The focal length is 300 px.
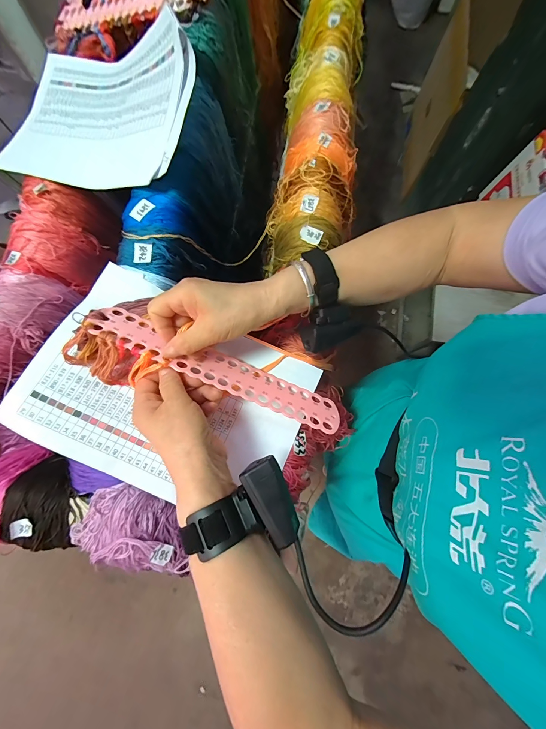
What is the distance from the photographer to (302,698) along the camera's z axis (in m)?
0.19

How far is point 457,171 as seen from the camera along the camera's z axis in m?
0.97

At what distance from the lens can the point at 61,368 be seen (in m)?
0.32

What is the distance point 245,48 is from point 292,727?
0.88 metres

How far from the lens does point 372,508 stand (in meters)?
0.37

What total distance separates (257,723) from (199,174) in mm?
543

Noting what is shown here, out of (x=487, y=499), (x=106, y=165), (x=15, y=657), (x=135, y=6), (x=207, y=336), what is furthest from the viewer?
(x=15, y=657)

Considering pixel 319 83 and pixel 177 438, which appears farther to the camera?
pixel 319 83

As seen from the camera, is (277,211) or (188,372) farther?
(277,211)

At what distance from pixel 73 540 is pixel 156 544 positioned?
0.318ft

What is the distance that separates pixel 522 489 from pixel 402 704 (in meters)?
1.74

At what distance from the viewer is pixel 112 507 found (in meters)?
0.32

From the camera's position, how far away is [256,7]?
0.59 meters

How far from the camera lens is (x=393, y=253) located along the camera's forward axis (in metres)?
0.31

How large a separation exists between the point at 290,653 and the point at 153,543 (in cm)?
16.7

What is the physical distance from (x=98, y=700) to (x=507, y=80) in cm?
264.9

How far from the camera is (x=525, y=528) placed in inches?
6.87

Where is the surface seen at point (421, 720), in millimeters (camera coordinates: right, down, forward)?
(599, 1431, 1193)

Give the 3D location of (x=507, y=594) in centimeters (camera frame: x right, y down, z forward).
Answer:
(13.6, 13.3, 17.1)

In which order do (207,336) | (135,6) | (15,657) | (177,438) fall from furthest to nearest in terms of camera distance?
(15,657) → (135,6) → (207,336) → (177,438)

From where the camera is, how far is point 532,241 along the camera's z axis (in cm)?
23.7

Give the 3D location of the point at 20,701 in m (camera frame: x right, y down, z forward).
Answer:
(-1.050, 1.397, 1.230)

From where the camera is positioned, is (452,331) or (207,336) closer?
(207,336)
